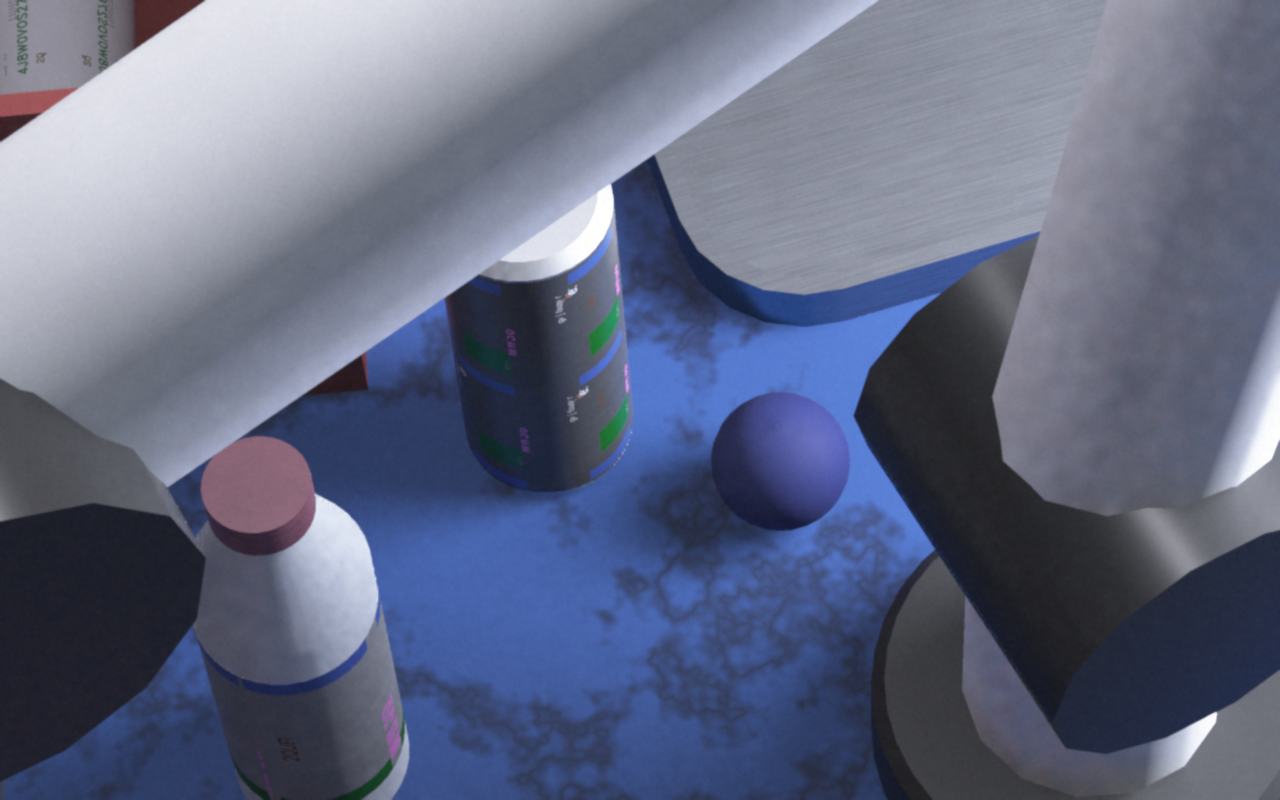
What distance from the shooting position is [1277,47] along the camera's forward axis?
1010mm

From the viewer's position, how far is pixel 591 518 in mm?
1399

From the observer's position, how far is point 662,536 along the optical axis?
139.4 cm

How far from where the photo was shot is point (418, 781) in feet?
4.448

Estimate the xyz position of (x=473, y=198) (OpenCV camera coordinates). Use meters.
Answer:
(-0.032, -0.039, 0.875)

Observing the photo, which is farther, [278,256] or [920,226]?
[920,226]

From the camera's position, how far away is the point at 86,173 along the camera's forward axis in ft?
2.864

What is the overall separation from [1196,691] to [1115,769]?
2.98 inches

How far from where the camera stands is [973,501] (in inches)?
46.97

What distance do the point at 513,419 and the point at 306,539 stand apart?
14.5 centimetres

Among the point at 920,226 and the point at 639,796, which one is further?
the point at 920,226

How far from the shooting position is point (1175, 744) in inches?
50.83

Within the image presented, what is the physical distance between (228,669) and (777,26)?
437mm

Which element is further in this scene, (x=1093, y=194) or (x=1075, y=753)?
(x=1075, y=753)

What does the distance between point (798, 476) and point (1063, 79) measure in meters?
0.191

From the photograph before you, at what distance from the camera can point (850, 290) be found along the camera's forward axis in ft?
4.645

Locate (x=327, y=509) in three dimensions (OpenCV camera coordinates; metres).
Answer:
(-0.087, 0.030, 1.247)

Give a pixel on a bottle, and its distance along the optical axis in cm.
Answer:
[295, 634], 124.4 cm
